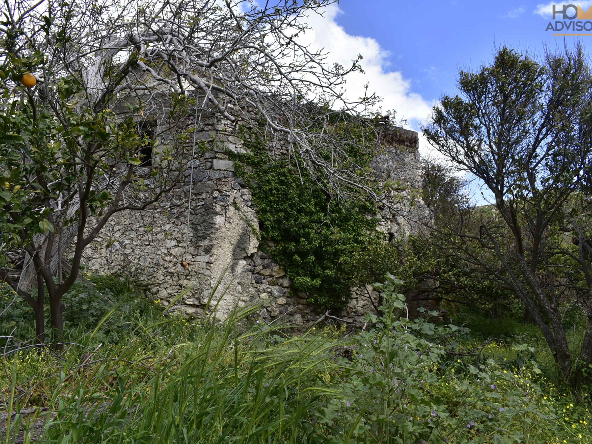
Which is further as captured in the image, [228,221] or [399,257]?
[399,257]

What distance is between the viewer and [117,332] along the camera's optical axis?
4.31 meters

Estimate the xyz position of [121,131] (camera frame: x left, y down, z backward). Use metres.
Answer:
(1.42, -0.74, -3.32)

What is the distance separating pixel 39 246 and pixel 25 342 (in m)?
0.86

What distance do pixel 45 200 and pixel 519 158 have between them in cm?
497

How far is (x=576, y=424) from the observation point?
3.55 meters

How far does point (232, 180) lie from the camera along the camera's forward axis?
20.2 ft

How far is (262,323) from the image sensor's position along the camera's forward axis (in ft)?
10.0

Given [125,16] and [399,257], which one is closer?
[125,16]

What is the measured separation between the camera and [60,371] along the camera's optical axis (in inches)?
96.8

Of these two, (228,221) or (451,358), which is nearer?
(451,358)

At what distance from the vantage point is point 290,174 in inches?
262

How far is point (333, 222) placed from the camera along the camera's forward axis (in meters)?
6.99

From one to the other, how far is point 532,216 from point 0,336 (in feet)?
19.2

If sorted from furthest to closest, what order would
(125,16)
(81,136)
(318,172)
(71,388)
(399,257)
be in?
1. (399,257)
2. (318,172)
3. (125,16)
4. (81,136)
5. (71,388)

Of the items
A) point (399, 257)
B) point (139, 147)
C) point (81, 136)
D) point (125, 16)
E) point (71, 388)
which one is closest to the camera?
point (71, 388)

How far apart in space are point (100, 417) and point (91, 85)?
5.00 m

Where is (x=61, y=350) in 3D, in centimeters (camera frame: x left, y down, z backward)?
(161, 88, -278)

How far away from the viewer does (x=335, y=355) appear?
353cm

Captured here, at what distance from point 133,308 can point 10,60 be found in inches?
130

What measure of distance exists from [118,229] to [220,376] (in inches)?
186

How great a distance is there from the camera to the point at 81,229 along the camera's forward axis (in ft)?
10.2

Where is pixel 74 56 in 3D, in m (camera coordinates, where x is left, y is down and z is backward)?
(2.66, -1.98, -4.88)
